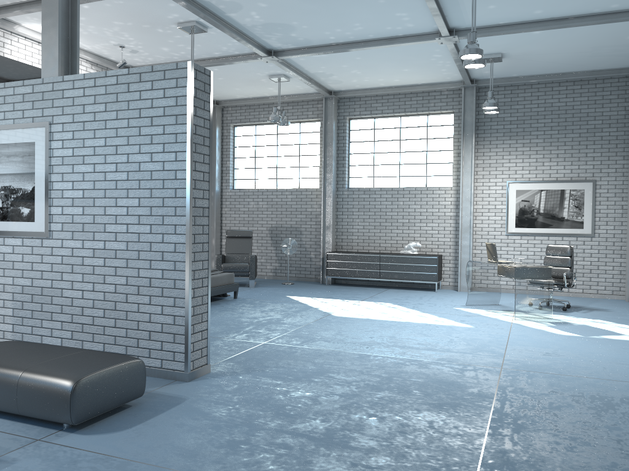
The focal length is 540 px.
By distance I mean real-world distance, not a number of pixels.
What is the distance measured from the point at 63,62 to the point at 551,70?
8028 mm

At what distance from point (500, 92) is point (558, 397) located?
7552mm

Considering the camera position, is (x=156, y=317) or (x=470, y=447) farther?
(x=156, y=317)

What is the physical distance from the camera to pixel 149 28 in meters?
7.76

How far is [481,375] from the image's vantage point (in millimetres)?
4576

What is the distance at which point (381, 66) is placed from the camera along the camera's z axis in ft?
31.0

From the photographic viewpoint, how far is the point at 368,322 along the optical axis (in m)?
6.94

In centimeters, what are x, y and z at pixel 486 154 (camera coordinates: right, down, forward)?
(327, -155, 1038)

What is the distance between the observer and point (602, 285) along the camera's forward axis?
9.67 m

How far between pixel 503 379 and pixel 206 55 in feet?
22.9

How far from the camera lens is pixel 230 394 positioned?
3.97m

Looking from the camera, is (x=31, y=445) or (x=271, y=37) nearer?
(x=31, y=445)

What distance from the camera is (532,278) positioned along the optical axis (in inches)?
291

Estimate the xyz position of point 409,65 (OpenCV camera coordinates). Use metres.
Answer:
(1.63, -2.93, 9.35)

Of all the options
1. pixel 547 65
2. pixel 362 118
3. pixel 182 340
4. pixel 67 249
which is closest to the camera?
pixel 182 340

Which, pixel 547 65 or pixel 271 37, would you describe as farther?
pixel 547 65

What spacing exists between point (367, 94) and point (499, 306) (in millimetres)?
5041

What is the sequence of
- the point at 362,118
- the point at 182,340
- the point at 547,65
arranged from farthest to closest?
the point at 362,118, the point at 547,65, the point at 182,340

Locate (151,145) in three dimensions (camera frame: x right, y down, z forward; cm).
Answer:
(-131, -73, 436)

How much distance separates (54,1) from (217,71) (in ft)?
17.2

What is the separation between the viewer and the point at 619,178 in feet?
31.3

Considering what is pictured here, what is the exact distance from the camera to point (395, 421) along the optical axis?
3.49 metres

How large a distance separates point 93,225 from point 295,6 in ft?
13.0
